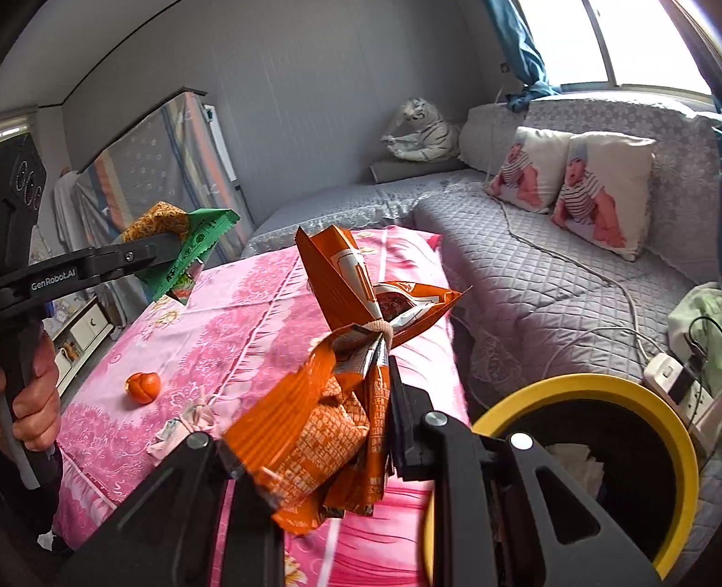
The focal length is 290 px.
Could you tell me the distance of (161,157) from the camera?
5.034 ft

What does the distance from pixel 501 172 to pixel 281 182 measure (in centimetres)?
176.6

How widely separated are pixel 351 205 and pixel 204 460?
5.051 feet

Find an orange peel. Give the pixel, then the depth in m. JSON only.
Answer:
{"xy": [144, 387], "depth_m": 0.308}

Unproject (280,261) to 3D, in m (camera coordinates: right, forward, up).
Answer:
(-0.181, 0.617, 0.071)

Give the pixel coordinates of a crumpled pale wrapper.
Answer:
(182,431)

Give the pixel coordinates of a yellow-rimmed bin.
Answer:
(684, 436)

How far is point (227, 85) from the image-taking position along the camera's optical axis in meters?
1.73

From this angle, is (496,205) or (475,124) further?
(475,124)

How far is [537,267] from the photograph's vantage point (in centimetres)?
58.5

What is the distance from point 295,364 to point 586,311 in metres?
0.51

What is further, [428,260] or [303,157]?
[303,157]

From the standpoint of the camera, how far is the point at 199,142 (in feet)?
5.05

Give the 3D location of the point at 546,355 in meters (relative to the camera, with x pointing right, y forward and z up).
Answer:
(0.325, 0.414, -0.108)

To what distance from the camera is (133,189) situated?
63.46 inches

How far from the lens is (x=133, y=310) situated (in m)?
2.11

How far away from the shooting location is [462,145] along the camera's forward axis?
183.7 centimetres

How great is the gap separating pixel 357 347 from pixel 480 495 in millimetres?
69

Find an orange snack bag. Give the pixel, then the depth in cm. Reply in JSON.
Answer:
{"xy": [342, 362], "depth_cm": 10.1}

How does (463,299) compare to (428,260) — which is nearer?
(428,260)

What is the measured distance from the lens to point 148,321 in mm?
570
